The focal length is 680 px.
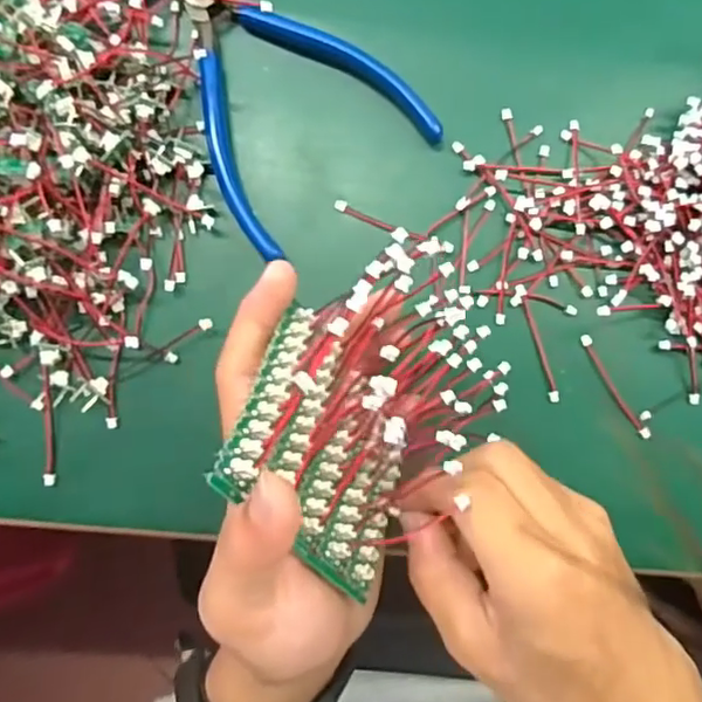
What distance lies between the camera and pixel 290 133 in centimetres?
33.2

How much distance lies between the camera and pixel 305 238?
327mm

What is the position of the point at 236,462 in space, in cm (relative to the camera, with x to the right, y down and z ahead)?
(-3.3, 3.5, 21.6)

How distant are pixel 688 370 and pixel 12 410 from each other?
313 millimetres

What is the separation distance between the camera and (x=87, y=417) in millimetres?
327

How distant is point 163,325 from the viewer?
0.335 meters

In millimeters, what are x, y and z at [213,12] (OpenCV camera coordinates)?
(-59, -153, 329)

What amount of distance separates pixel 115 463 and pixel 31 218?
11.1 centimetres

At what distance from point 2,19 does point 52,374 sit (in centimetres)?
14.4

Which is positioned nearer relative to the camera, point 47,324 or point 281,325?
point 281,325

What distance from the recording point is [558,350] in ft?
1.032

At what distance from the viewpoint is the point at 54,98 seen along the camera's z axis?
303 mm

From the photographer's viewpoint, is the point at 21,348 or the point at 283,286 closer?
the point at 283,286

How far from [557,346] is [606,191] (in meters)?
0.077

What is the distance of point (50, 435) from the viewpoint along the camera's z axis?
32.6 centimetres

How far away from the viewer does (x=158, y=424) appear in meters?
0.335

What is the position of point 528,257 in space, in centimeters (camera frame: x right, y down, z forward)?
(8.6, -4.4, 31.6)

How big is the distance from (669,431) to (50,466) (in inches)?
11.33

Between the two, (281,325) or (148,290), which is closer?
(281,325)

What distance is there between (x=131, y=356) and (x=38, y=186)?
78 mm

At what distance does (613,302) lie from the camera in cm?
31.0
